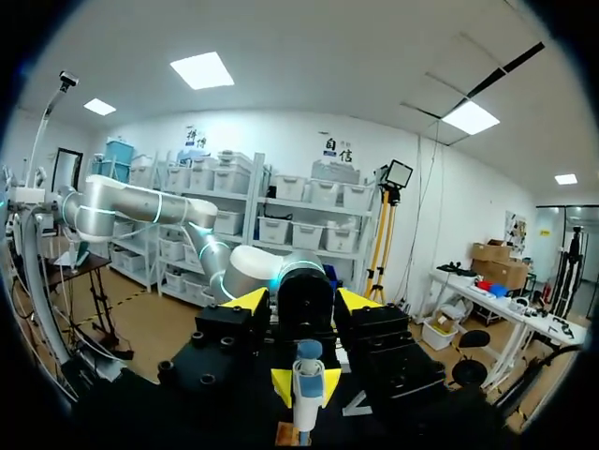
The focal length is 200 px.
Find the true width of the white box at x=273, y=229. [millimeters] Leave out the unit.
254

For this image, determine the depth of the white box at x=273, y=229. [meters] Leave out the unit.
1.800

